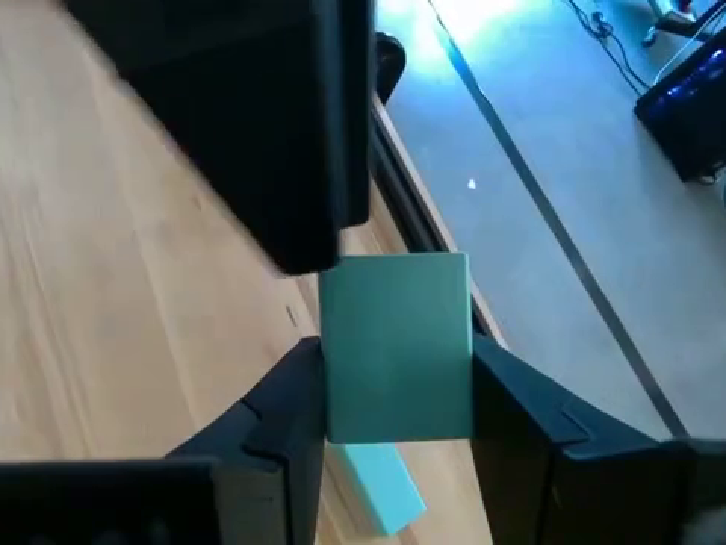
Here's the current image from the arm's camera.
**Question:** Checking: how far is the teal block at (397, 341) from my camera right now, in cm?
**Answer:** The teal block at (397, 341) sits about 10cm away.

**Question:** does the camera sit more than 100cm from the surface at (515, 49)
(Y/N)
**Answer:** Y

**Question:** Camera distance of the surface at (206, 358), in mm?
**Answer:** That's 287mm.

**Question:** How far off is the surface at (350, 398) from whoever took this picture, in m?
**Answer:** Around 0.09m.

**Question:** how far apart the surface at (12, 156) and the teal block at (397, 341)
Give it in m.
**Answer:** Roughly 0.31m.

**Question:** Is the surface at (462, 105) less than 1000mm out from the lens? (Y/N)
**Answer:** N

